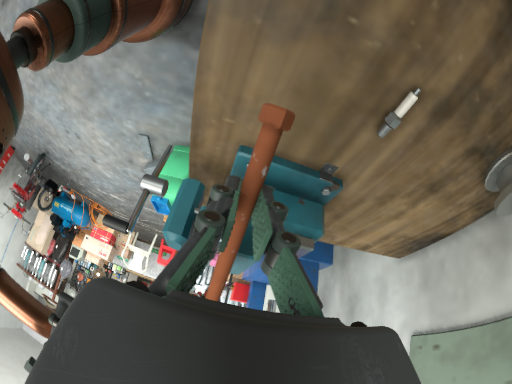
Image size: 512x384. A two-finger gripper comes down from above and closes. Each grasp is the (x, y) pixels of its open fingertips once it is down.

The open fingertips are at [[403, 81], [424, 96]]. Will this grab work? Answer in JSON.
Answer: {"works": true}

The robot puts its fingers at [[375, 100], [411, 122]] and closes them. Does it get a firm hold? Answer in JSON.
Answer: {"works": true}

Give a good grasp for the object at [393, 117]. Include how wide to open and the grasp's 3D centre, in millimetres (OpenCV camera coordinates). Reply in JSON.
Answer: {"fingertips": [[384, 103], [407, 116]], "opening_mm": 37, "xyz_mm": [161, -94, 195]}

